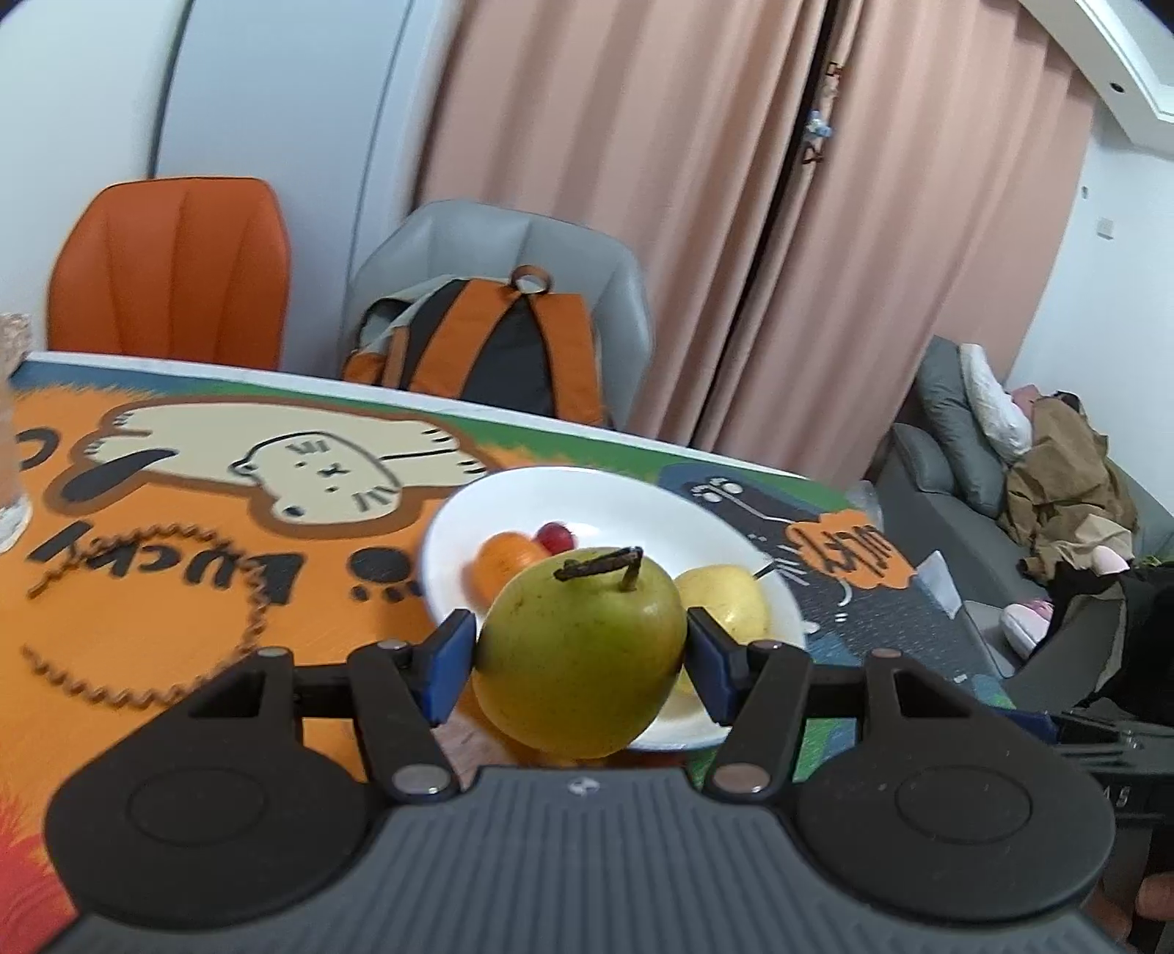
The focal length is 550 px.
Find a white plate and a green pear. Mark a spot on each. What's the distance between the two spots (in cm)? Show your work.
White plate: at (605, 508), depth ≈ 35.0 cm
Green pear: at (577, 660), depth ≈ 11.8 cm
Offset in the image plane ≈ 3.1 cm
Depth offset = 35.0 − 11.8 = 23.2 cm
Straight-line distance = √(offset in the image plane² + depth offset²) = √(3.1² + 23.2²) = 23.4 cm
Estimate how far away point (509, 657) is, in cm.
12.3
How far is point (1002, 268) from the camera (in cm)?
156.9
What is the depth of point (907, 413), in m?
1.907
